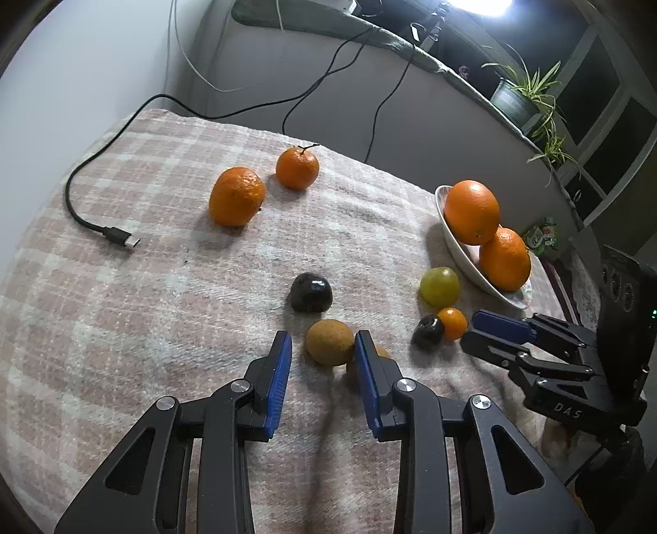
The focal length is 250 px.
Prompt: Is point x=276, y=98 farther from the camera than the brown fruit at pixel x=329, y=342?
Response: Yes.

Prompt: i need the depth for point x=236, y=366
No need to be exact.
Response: 11 centimeters.

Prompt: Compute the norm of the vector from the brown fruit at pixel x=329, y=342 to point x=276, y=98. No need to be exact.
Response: 50 centimeters.

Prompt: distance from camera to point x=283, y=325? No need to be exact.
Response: 14 centimeters.

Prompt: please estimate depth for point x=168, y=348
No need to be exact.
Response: 10 centimeters.

